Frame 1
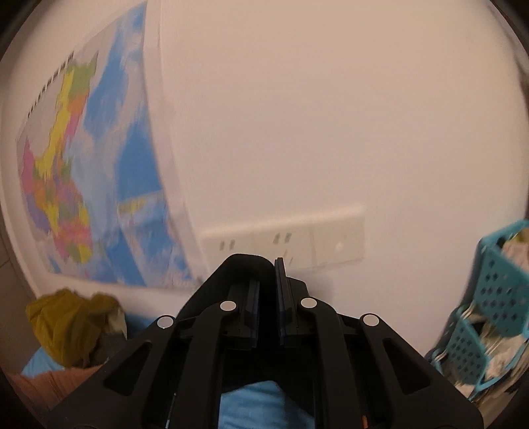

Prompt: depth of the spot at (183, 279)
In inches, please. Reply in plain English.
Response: Roughly 14.0 inches.

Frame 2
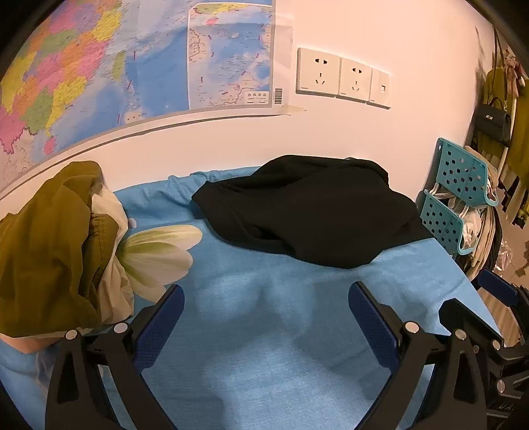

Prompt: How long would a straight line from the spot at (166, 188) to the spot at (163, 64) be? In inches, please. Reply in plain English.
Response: Around 6.9 inches, point to point.

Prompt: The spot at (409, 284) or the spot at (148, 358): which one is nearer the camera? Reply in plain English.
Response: the spot at (148, 358)

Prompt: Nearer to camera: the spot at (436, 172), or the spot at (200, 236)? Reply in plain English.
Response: That would be the spot at (200, 236).

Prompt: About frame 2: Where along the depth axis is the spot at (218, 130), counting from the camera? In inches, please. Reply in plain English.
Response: I'd estimate 9.7 inches.

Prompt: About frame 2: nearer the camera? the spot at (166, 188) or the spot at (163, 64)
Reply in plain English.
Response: The spot at (163, 64), I think.

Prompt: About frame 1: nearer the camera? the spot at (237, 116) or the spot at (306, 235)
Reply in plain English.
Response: Should be the spot at (237, 116).

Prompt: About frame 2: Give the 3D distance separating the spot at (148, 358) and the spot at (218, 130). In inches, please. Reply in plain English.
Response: Around 10.2 inches.

